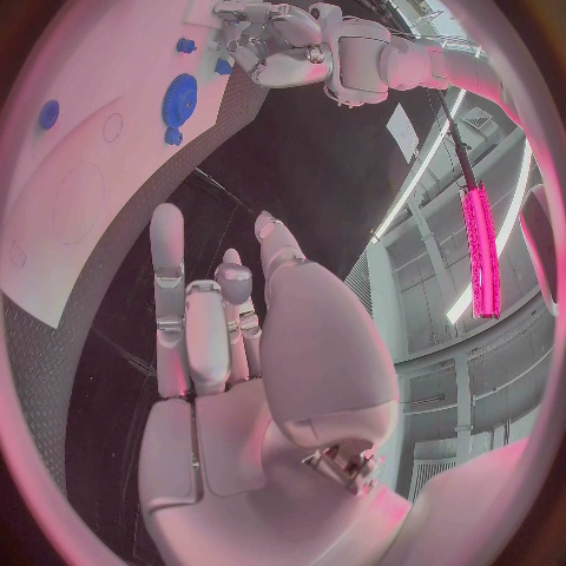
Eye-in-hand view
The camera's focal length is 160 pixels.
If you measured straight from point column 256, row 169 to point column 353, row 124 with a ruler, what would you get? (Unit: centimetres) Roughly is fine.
64
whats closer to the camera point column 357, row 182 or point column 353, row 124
point column 353, row 124
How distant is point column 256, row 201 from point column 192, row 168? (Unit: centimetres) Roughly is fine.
64
